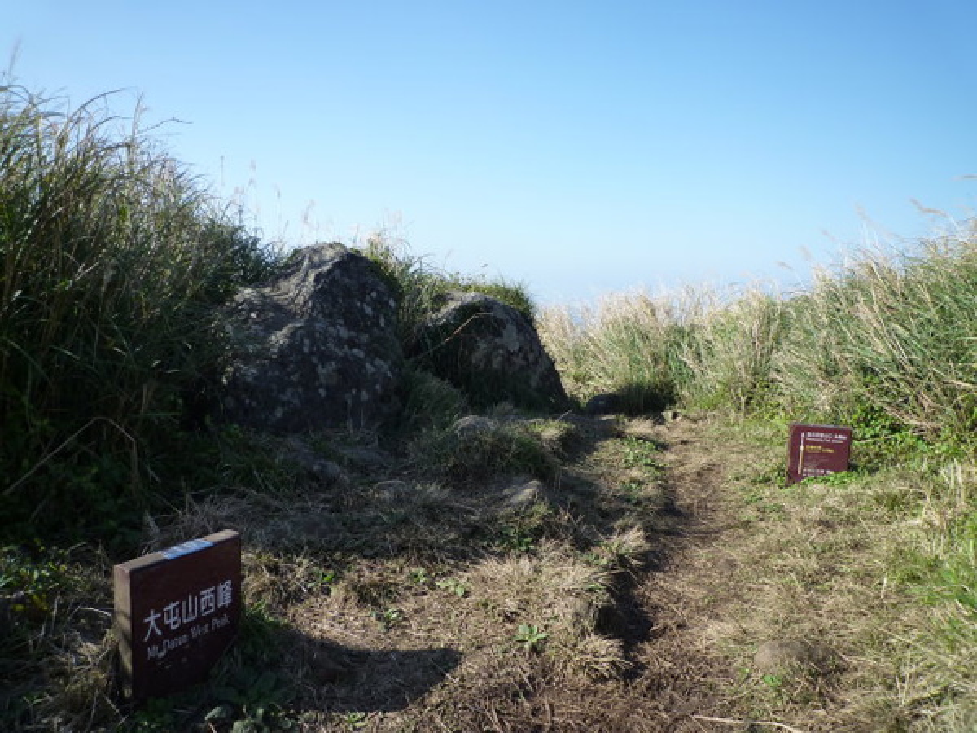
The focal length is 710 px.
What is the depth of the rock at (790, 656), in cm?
278.0
